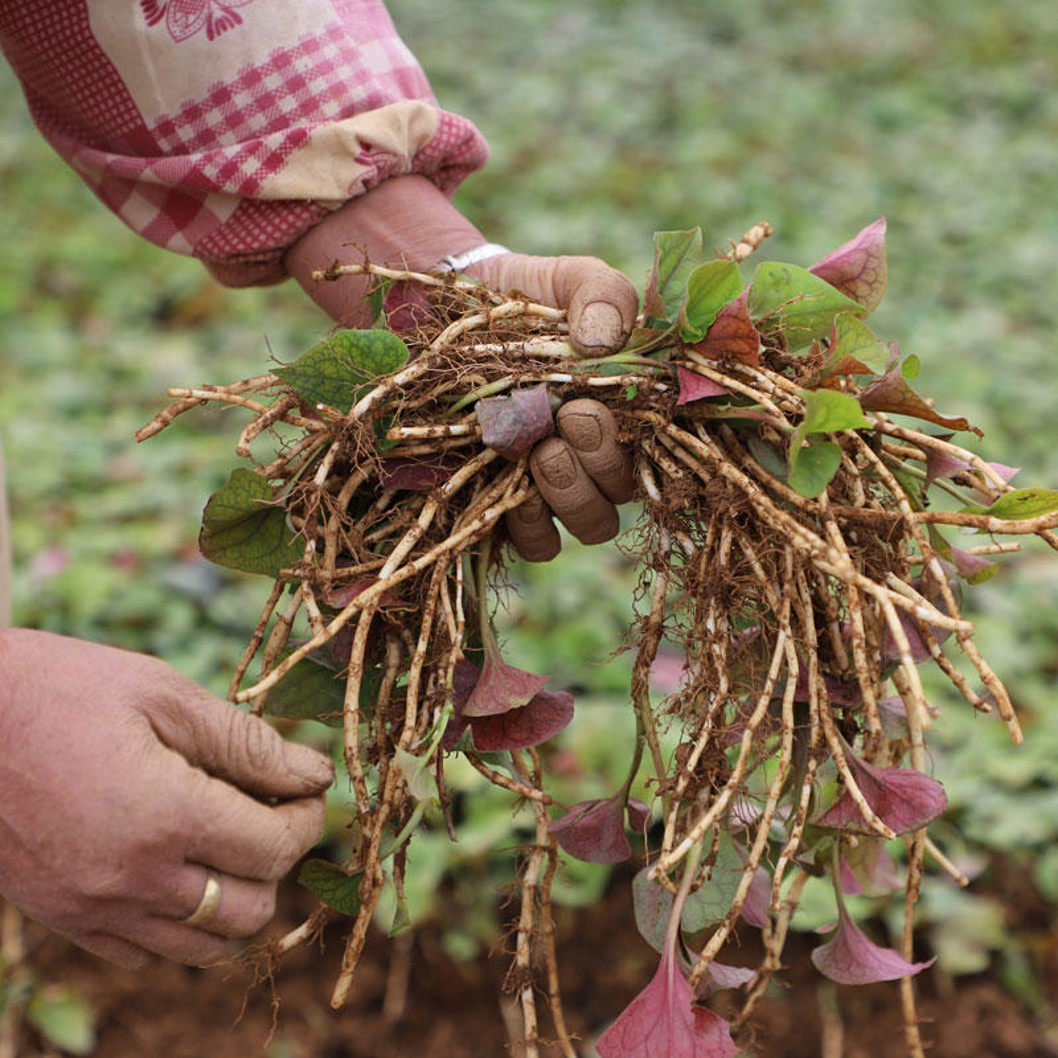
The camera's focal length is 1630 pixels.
### what is distance of the purple leaf at (886, 799) to the camera
~60.1 centimeters.

### Depth estimate for the point at (425, 873), please.
~93.5 centimeters.

### Guess how far the green leaf at (344, 366) is from the lens.
~62.9 centimeters.

### Camera distance of the point at (304, 216)?
~72.5 centimeters.

### Estimate depth: the point at (70, 802).
~58.6 centimeters.

### how far apart the purple leaf at (886, 799) and the point at (304, 216)
~35.6 centimeters.

### Find the depth of the point at (204, 24).
~70.8 centimeters.

